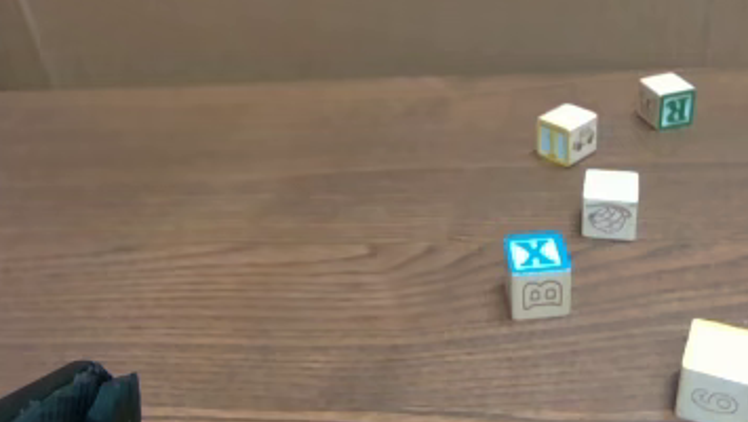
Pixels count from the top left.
> Which way along the image's horizontal axis does the pale cube at 727,349 need to go to meet the white cube at 609,197? Reply with left or right.
Left.
> Is the white cube at 609,197 too broad to fit between fingers with a 4 centimeters opening? (yes/no)
No.
> If the robot picked up the white cube at 609,197 and carried it over to the pale cube at 727,349, would it move up or down in the image?
Down.
